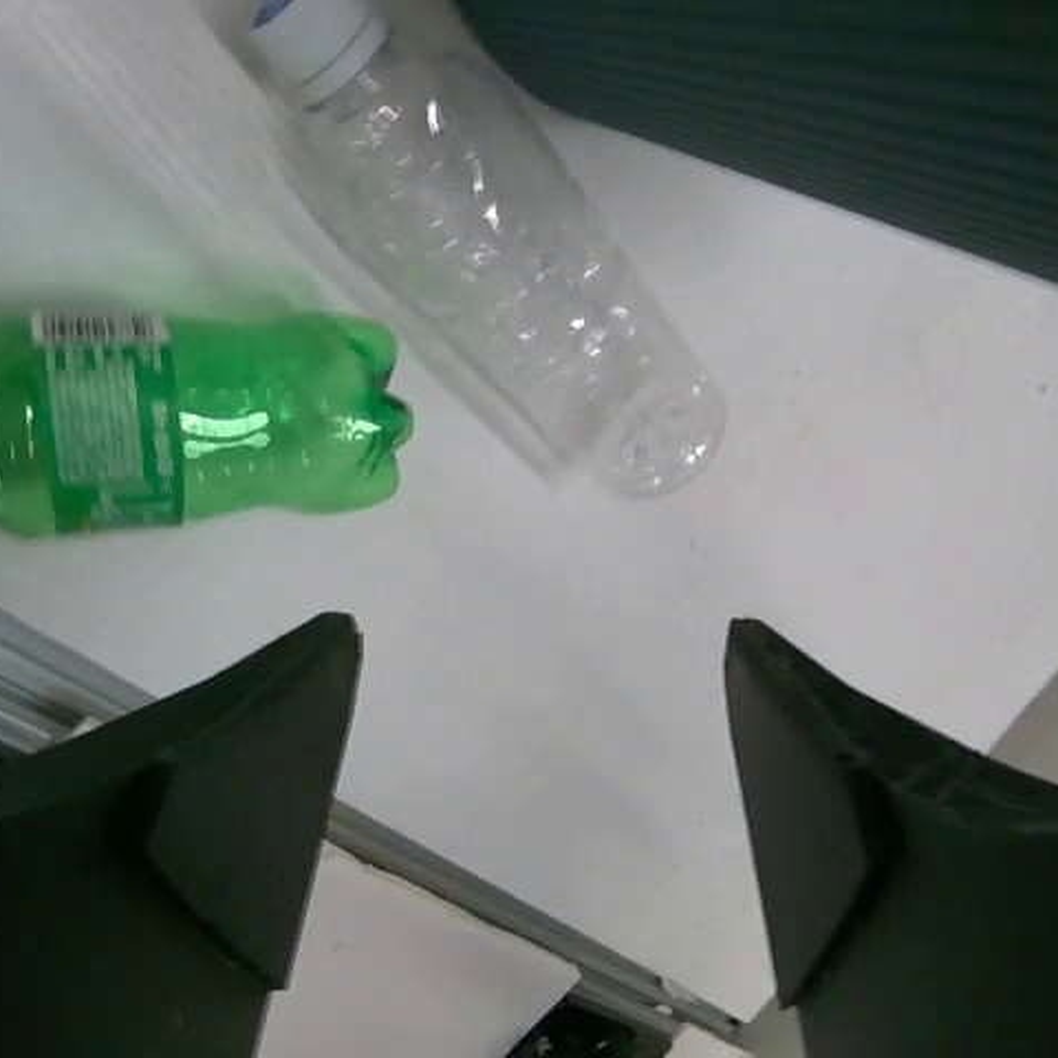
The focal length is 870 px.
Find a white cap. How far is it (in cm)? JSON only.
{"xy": [316, 42], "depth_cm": 25.6}
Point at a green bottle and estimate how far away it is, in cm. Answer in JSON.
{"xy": [42, 424], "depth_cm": 22.0}
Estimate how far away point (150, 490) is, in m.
0.241
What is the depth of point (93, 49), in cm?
22.9
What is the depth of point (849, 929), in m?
0.081
